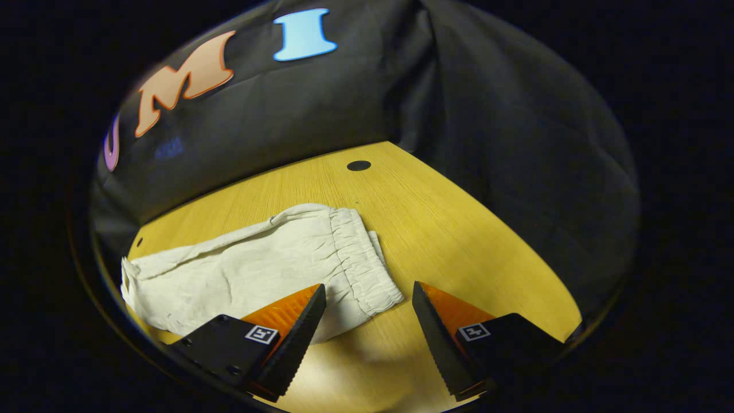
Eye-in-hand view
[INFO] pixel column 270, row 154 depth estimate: 17.4 in
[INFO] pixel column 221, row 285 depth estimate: 5.8 in
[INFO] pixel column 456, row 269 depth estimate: 6.7 in
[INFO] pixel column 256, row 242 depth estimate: 8.2 in
